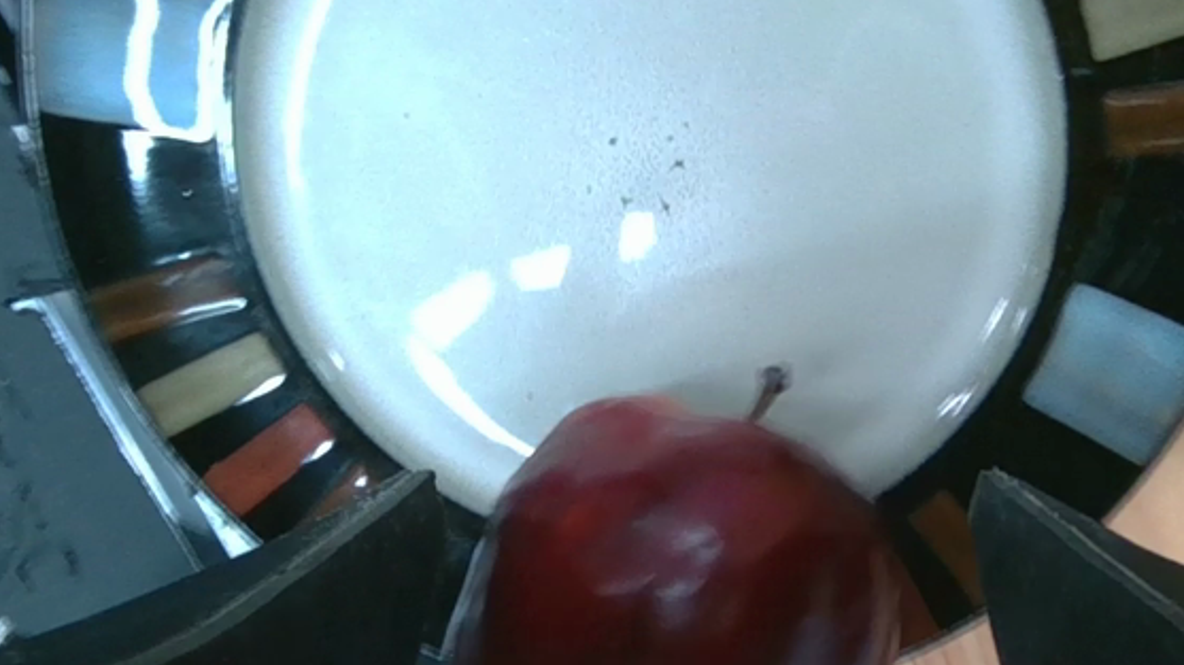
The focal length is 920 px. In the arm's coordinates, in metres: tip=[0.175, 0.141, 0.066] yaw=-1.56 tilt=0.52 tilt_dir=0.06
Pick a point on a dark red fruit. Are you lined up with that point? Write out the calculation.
Dark red fruit: pixel (679, 627)
Where the gripper would land: (705, 494)
Gap right in the picture ≈ -0.003 m
Gap up in the picture ≈ -0.010 m
Picture right, in the arm's axes = (cos(yaw), sin(yaw)) = (cos(-1.56), sin(-1.56)) = (0.011, -1.000)
Picture up, in the arm's axes = (-sin(yaw), cos(yaw)) = (1.000, 0.011)
Move = gap right × picture right + gap up × picture up = -0.003 × (0.011, -1.000) + (-0.010) × (1.000, 0.011) = (-0.010, 0.003) m
Goal = tip + move = (0.175, 0.141) + (-0.010, 0.003) = (0.165, 0.144) m
Length of the move = √((-0.010)² + 0.003²) = 0.010 m
Lined up (within 0.02 m)? 0.010 < 0.02, so yes
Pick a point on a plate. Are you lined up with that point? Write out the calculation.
Plate: pixel (515, 149)
Where the gripper would land: (705, 494)
Gap right in the picture ≈ -0.039 m
Gap up in the picture ≈ 0.049 m
Picture right, in the arm's axes = (cos(yaw), sin(yaw)) = (cos(-1.56), sin(-1.56)) = (0.011, -1.000)
Picture up, in the arm's axes = (-sin(yaw), cos(yaw)) = (1.000, 0.011)
Move = gap right × picture right + gap up × picture up = -0.039 × (0.011, -1.000) + 0.049 × (1.000, 0.011) = (0.049, 0.040) m
Goal = tip + move = (0.175, 0.141) + (0.049, 0.040) = (0.224, 0.181) m
Length of the move = √(0.049² + 0.040²) = 0.063 m
Lined up (within 0.02 m)? 0.063 ≥ 0.02, so no
